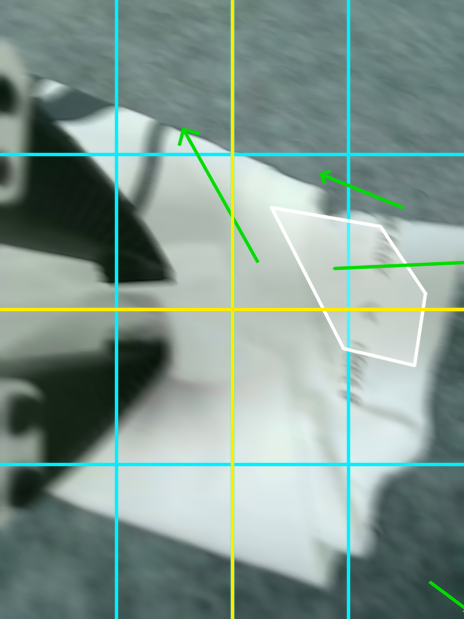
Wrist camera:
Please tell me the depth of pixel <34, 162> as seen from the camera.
3.2 inches
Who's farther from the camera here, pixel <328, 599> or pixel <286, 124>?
pixel <286, 124>
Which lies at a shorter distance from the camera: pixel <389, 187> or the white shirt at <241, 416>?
the white shirt at <241, 416>
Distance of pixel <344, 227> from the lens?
5.6 inches
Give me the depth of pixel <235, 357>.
5.3 inches
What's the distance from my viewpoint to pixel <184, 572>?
4.9 inches
